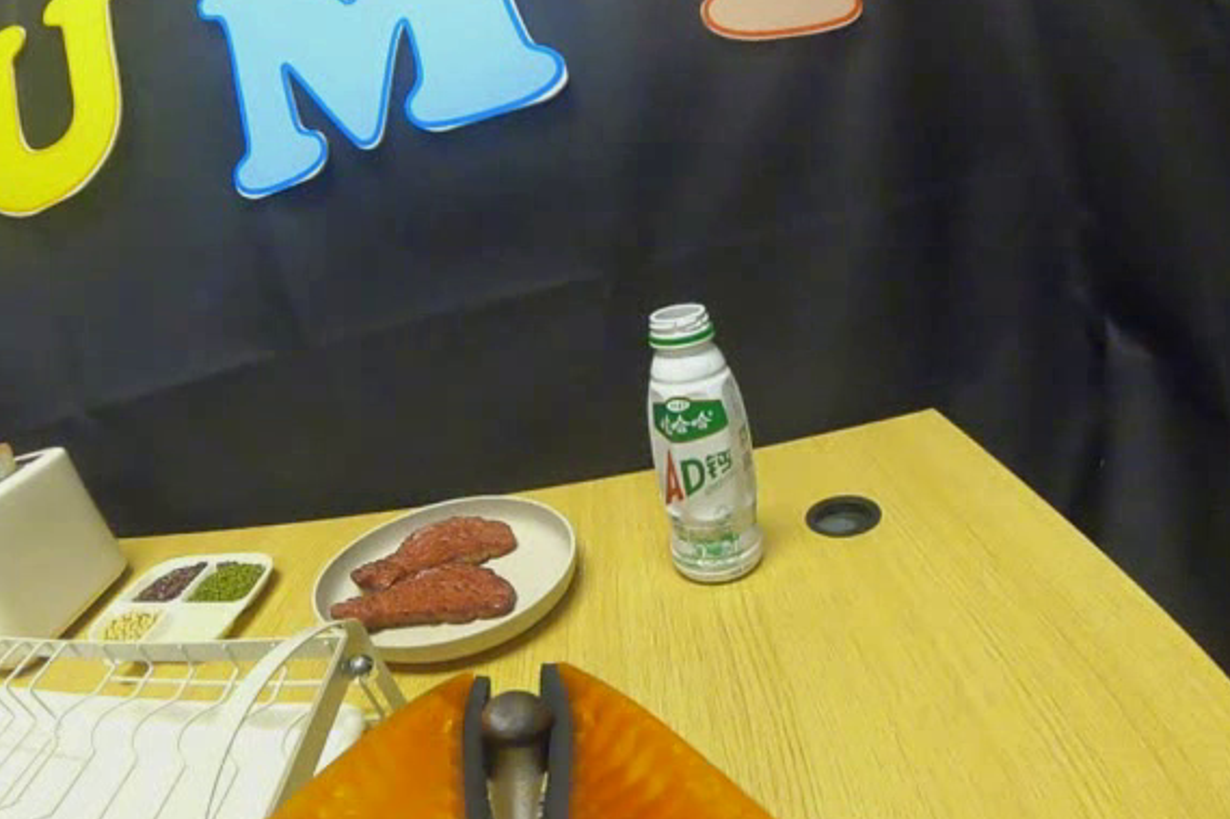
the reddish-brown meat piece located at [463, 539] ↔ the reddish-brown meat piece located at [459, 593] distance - 3.1 inches
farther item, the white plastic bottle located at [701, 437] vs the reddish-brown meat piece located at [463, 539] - The reddish-brown meat piece
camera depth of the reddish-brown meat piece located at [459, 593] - 18.1 inches
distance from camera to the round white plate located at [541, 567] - 19.2 inches
